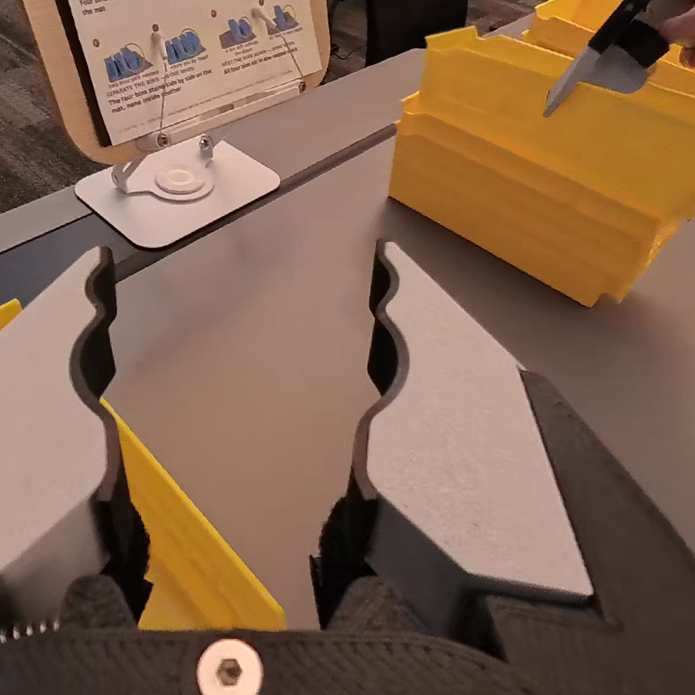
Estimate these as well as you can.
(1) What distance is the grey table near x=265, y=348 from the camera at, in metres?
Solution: 0.512m.
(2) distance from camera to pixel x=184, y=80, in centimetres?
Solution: 47.2cm.
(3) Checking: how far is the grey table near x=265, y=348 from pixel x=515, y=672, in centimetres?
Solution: 46.6cm.
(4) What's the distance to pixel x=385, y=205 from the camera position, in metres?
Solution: 0.698m.
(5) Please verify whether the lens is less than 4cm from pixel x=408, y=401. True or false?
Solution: False.
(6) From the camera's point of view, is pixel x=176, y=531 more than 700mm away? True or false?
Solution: False.
